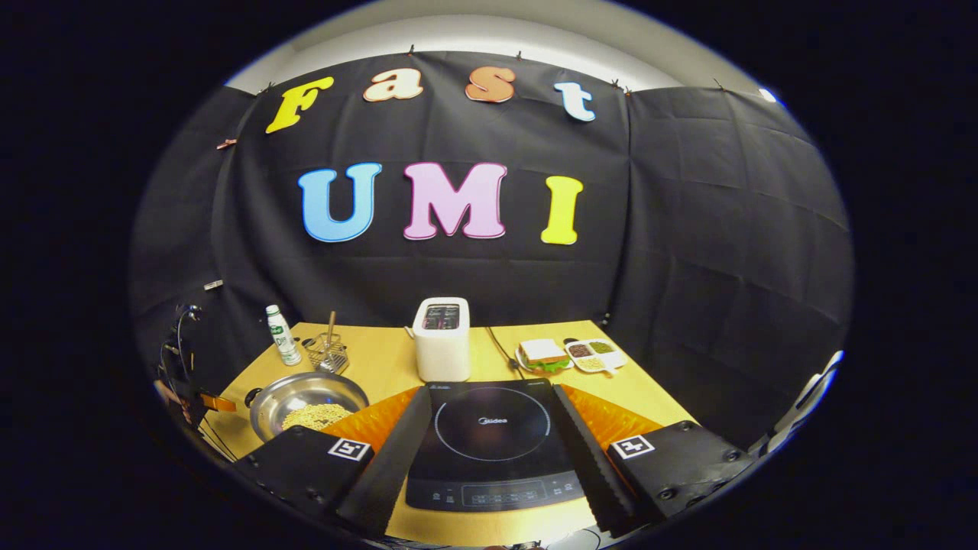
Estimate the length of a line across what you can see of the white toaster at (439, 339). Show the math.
Real span ≈ 11.7 cm
Edge pixels: (414, 340), (468, 339)
Apparent span = √((468 − 414)² + (340 − 339)²) = 54 px
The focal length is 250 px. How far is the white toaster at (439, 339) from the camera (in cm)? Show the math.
Depth = focal length × real span ÷ apparent span = 250 × 11.7 ÷ 54 = 54.2 cm
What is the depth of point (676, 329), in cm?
79.0
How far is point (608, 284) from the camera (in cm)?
107.0
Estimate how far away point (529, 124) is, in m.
0.748
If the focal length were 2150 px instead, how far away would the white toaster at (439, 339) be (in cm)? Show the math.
Depth = focal length × real span ÷ apparent span = 2150 × 11.7 ÷ 54 = 465.8 cm
